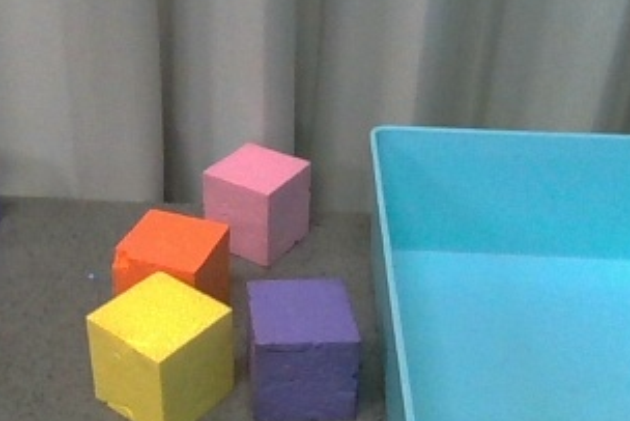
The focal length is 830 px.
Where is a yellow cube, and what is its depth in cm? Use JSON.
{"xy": [158, 343], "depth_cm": 44.7}
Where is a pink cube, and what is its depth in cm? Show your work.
Location: (255, 189)
Opposite edges: (256, 146), (256, 262)
Span in the image = 262 − 146 = 116 px
True span ≈ 9.1 cm
Distance from the camera = focal length × true span ÷ span in the image = 830 × 9.1 ÷ 116 = 65.1 cm
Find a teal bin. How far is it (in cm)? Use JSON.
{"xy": [554, 270], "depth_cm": 61.6}
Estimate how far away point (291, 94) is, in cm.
65.6
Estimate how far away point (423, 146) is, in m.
0.603
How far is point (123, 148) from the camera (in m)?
0.687
